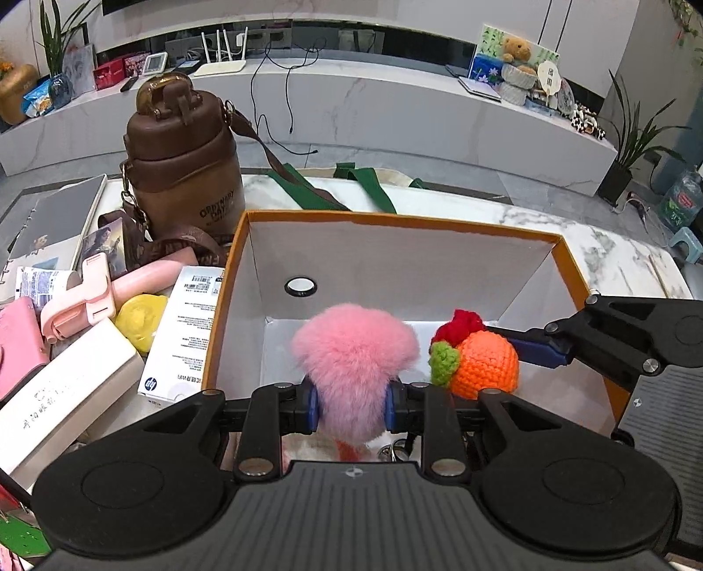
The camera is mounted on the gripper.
### Work out how much farther the open orange-rimmed box seen at column 567, row 253 lies from the camera than the pink fluffy pom-pom seen at column 354, row 356 does. Measure in centimetres.
7 centimeters.

### I want the one farther from the camera, the point at column 104, row 408 or the brown bottle seen at column 187, row 163.
The brown bottle seen at column 187, row 163.

### Please tell me the depth of the point at column 259, row 42 as seen from the camera. Measure in centimetres.
100 centimeters.

### Find the distance between the point at column 198, row 214 and the camera. Measure in centimetres.
26 centimeters.

### What's the depth to the point at column 395, row 105, in centimetres?
106 centimeters.

### Does the camera see the point at column 460, row 449 from a shorter distance than the point at column 141, row 194?
Yep.

